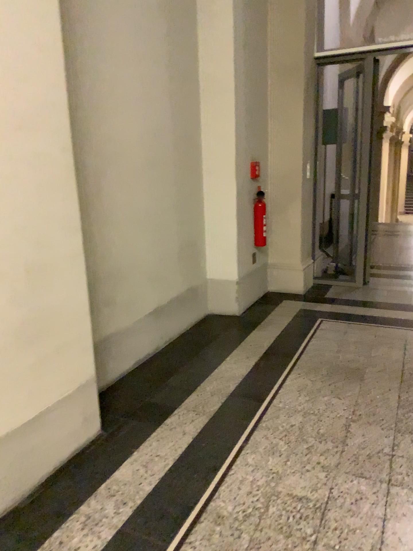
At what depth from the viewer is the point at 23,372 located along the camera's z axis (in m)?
1.74

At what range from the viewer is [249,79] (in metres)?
3.66

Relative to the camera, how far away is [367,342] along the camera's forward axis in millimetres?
3152

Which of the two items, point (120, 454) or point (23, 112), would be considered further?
point (120, 454)

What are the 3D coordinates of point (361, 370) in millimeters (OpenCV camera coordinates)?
(937, 606, 2736)

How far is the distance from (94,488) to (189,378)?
3.27ft

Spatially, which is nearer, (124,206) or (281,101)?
(124,206)

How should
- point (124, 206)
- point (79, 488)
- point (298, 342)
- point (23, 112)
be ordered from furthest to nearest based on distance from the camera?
point (298, 342) > point (124, 206) > point (79, 488) > point (23, 112)

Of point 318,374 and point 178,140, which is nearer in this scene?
point 318,374

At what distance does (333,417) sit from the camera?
2.25 meters

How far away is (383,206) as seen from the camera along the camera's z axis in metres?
4.39

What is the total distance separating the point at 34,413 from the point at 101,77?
1.72 metres

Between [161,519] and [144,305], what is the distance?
1.51 meters

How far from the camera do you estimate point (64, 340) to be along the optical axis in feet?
6.34

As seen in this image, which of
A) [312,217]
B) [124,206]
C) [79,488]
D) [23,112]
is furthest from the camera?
[312,217]

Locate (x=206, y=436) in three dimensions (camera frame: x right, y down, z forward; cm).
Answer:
(0, 78, 212)

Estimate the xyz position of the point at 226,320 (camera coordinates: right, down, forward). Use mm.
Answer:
(167, 422, 3742)

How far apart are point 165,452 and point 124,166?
1.59m

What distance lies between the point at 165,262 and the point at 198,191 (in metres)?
0.74

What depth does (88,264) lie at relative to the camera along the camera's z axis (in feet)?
8.07

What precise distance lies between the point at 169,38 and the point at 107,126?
97 cm

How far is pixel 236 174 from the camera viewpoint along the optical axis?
11.9ft

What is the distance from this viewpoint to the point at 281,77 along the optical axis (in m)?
4.08
